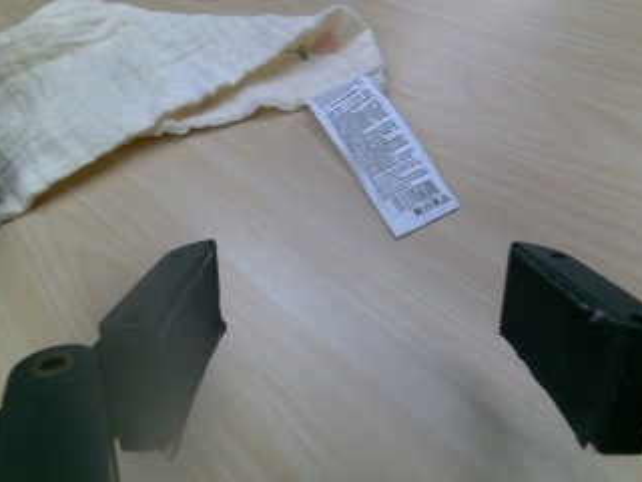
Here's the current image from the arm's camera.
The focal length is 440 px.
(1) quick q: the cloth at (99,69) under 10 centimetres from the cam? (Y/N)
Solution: N.
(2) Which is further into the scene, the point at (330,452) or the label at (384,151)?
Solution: The label at (384,151) is deeper.
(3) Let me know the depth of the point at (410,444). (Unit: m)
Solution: It's roughly 0.120 metres from the lens.
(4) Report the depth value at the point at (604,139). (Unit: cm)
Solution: 17.2 centimetres from the camera.
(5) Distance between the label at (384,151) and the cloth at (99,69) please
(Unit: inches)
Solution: roughly 7.6 inches
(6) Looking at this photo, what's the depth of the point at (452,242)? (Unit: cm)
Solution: It's about 15.6 centimetres away.
